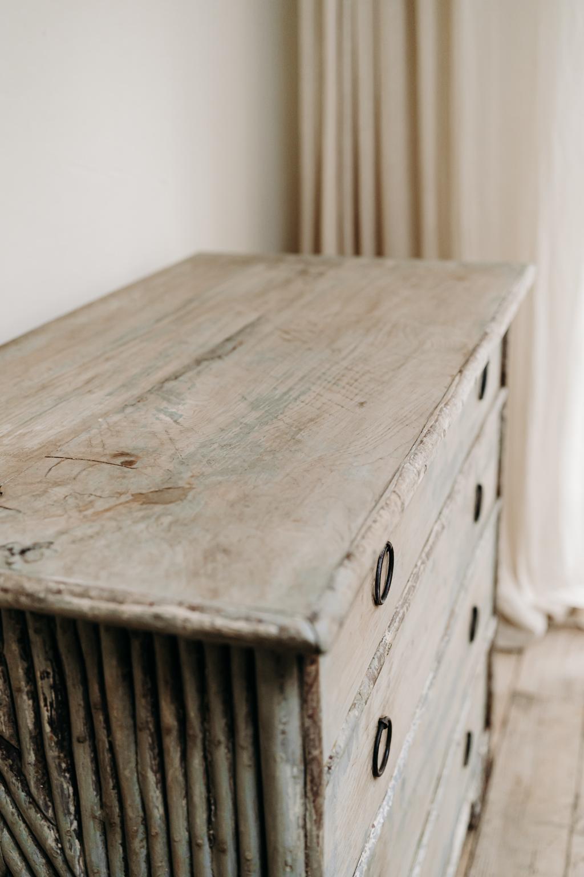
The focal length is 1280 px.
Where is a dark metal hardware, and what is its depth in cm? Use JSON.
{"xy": [388, 574], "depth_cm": 133.4}
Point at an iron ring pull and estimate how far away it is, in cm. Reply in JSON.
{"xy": [377, 744], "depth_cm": 138.5}
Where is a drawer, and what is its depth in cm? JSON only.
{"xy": [405, 556], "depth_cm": 144.9}
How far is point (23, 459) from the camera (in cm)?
134.4
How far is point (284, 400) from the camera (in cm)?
146.5
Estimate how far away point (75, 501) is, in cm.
125.0
